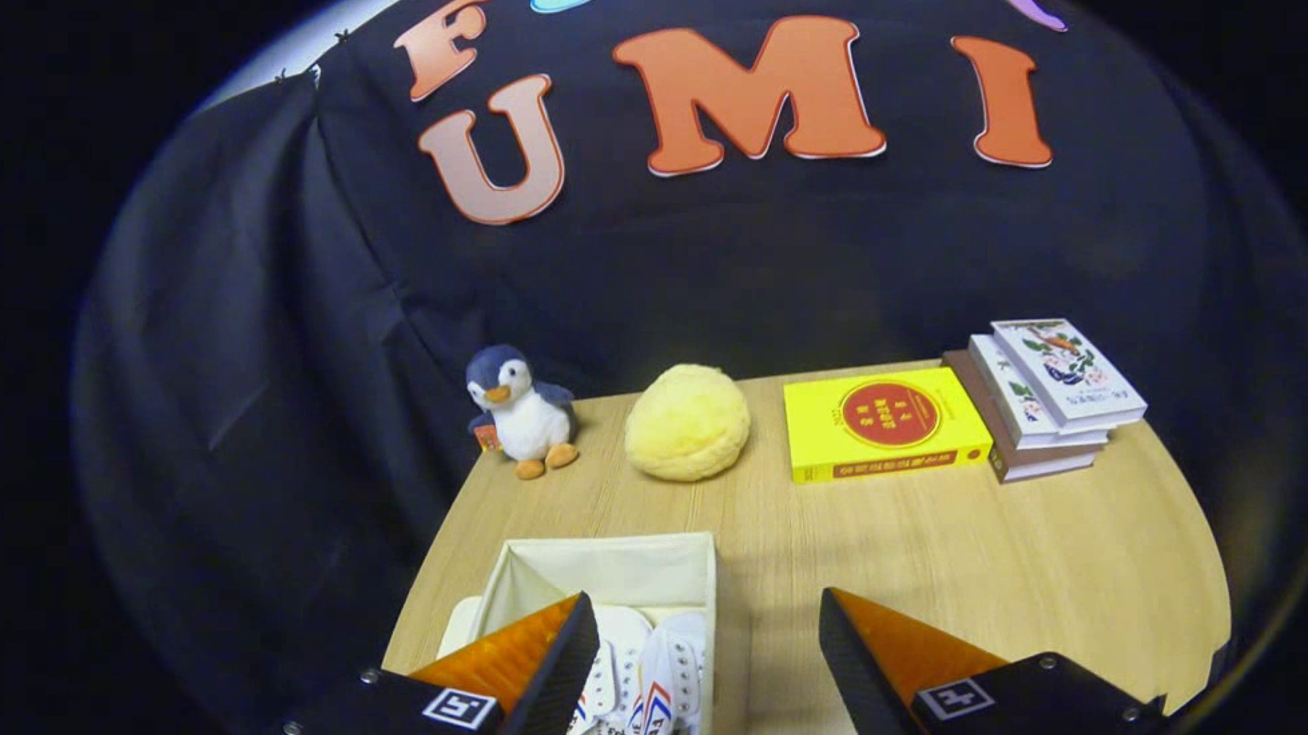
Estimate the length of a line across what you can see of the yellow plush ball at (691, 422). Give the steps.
Actual size ≈ 16.1 cm
Opposite edges: (624, 422), (751, 422)
Apparent size = 751 − 624 = 127 px
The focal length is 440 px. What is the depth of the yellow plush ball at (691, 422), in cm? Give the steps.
Depth = focal length × actual size / apparent size = 440 × 16.1 / 127 = 55.8 cm
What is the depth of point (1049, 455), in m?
0.419
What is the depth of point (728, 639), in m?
0.291
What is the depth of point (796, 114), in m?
0.474
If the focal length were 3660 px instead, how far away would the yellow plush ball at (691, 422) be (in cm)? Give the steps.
Depth = focal length × actual size / apparent size = 3660 × 16.1 / 127 = 464.0 cm
